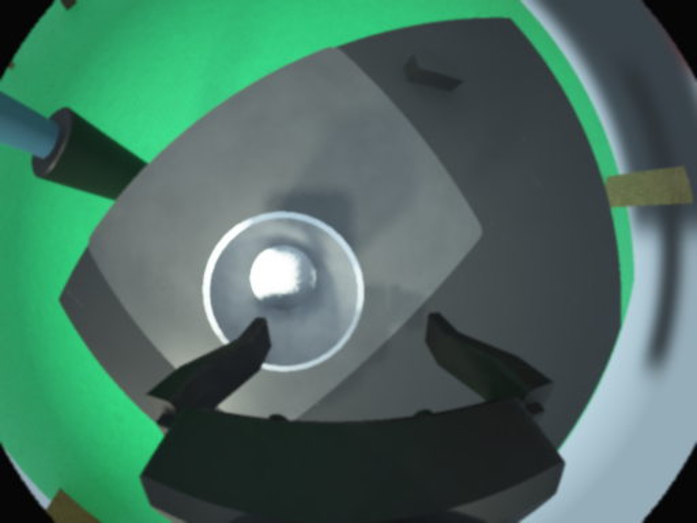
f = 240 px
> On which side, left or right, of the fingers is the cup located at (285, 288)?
Left, judging by the image.
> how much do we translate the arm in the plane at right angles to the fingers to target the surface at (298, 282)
4.0 cm to the left and 0.2 cm up.
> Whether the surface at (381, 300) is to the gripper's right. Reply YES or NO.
YES.
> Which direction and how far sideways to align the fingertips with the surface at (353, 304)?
Probably 0.3 cm to the right.
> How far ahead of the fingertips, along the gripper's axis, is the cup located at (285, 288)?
It's 7.4 cm.
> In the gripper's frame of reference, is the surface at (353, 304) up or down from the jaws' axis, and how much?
Target offset 1.1 cm up.
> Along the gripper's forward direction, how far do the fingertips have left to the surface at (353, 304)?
The surface at (353, 304): 1.3 cm.
